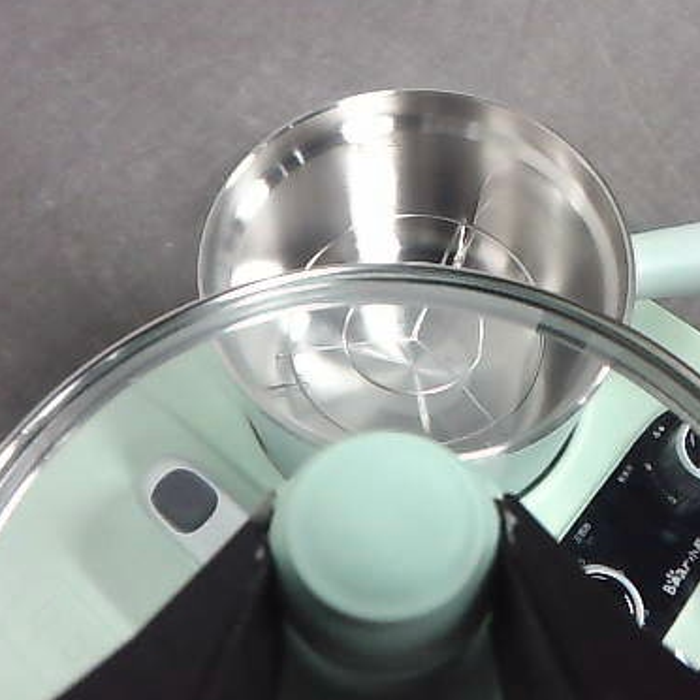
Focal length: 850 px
**Judging by the image, how wide do you think the mint-green knob is, in millimetres? Answer in JSON.**
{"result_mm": 27}

**How far is the lid at (119, 488) away from the mint-green knob at (382, 522), in millimetres? Answer in JSON.**
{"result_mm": 237}

**Depth of the mint-green knob from the viewer, in millimetres? Answer in JSON.**
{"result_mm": 108}

**Estimate the distance from the camera to the lid at (119, 488). Answer in millimetres. Answer in JSON.**
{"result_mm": 319}

